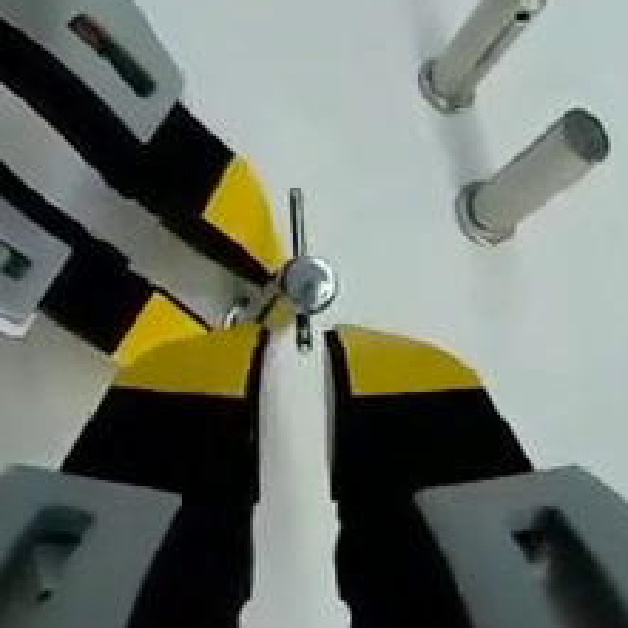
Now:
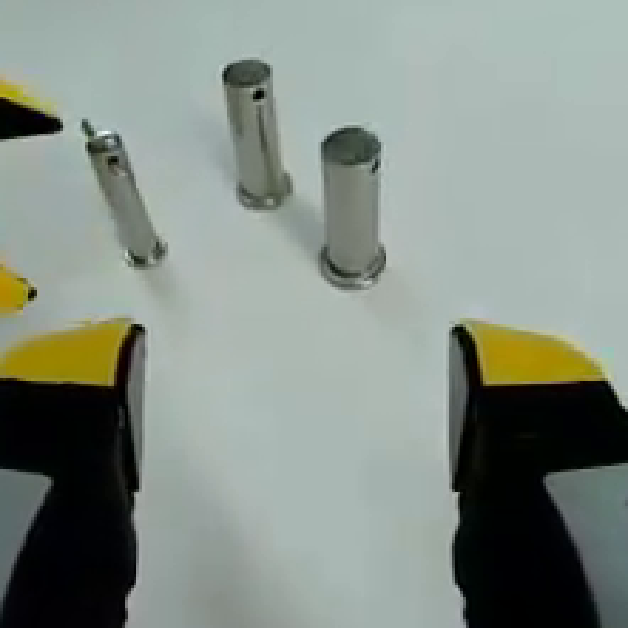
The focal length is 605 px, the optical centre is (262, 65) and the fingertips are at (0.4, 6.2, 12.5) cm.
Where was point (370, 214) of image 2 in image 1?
[541, 196]
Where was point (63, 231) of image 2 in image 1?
[234, 5]
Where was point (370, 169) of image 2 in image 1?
[588, 169]
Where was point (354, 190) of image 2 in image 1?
[550, 169]
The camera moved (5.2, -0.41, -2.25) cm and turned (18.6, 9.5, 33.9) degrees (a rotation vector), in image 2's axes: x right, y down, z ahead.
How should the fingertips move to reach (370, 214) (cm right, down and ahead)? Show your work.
Match in image 1: (541, 196)
Lens distortion: too large to triangulate
Depth by eye ≈ 20.3 cm
Right of the camera ≈ 3.7 cm
Down from the camera ≈ 5.2 cm
From the fingertips = (right, down, depth) - fingertips = (3.7, 5.2, 20.3) - (0.4, 6.2, 12.5) = (3.3, -1.0, 7.8) cm
Is that point where the fingertips would close? no
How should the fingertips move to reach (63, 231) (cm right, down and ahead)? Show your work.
Match in image 1: (234, 5)
Lens distortion: too large to triangulate
Depth by eye ≈ 25.7 cm
Right of the camera ≈ -9.0 cm
Down from the camera ≈ 7.6 cm
From the fingertips = (right, down, depth) - fingertips = (-9.0, 7.6, 25.7) - (0.4, 6.2, 12.5) = (-9.4, 1.4, 13.2) cm
Is that point where the fingertips would close? no
